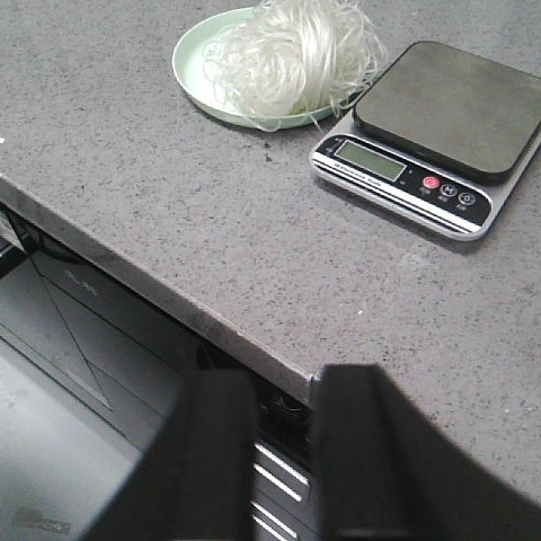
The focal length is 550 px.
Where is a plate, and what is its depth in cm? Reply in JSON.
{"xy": [188, 55], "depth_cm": 54.2}
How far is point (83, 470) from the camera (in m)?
1.166
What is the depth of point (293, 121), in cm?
47.6
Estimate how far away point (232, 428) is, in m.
0.106
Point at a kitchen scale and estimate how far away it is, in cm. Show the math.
Position in the image: (436, 145)
Endpoints: (363, 95), (522, 172)
Span in the image = sqrt((522 - 363)^2 + (172 - 95)^2) = 177 px
True span: about 14.0 cm
Depth = focal length * true span / span in the image = 550 * 14.0 / 177 = 43.5 cm
